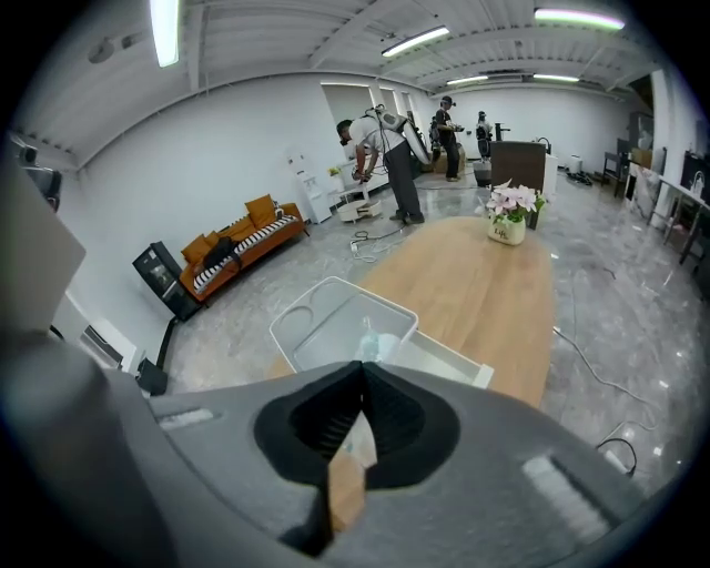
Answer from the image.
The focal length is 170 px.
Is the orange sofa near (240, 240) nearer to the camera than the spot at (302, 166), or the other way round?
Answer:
the orange sofa near (240, 240)
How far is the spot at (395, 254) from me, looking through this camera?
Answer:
roughly 0.6 m
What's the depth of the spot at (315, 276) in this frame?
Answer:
roughly 1.5 m
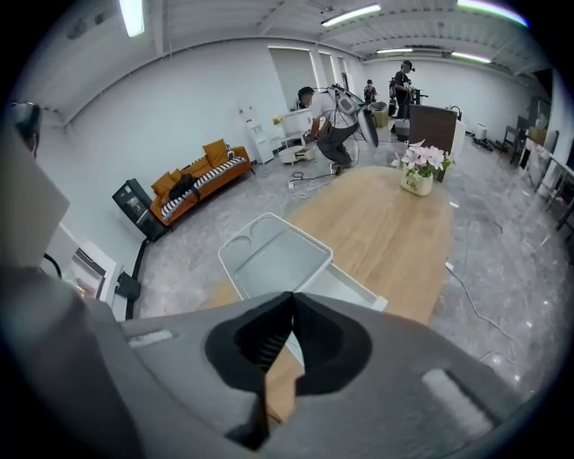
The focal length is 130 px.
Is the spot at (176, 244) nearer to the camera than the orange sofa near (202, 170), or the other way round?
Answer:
the spot at (176, 244)
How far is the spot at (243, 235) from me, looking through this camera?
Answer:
roughly 0.4 m
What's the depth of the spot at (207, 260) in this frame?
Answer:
roughly 1.1 m
